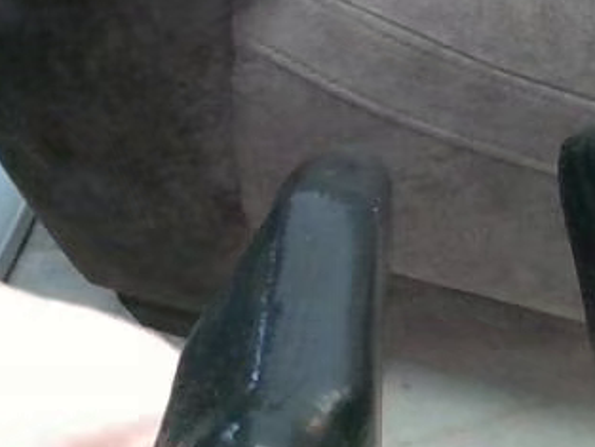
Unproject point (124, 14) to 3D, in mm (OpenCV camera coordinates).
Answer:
(-88, -107, 395)

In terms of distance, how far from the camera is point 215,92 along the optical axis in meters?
0.414

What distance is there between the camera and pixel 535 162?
0.364 metres

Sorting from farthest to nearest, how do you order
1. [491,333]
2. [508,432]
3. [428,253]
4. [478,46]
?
[508,432], [491,333], [428,253], [478,46]

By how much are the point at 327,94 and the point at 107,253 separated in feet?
0.939

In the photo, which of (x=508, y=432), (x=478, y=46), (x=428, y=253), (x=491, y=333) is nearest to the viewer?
(x=478, y=46)

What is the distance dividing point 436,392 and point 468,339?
0.536 feet

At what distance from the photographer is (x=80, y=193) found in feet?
1.774

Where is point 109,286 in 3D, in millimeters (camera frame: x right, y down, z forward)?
(-155, 51, 650)

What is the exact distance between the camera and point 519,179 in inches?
14.64

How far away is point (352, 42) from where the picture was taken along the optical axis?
0.362 meters

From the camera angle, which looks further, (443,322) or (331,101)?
(443,322)

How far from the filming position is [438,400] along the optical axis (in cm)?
67.0

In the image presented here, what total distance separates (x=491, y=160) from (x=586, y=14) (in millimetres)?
81

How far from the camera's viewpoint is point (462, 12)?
34.9 cm

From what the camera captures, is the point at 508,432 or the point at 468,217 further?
the point at 508,432

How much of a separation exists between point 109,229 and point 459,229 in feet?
0.894

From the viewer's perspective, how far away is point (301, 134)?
0.394 meters

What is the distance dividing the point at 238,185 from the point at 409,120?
130mm

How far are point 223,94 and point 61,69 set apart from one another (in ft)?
0.345

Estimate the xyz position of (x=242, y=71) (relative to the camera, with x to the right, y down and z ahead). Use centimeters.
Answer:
(-2.8, -7.7, 38.7)

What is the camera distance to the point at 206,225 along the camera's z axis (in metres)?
0.512
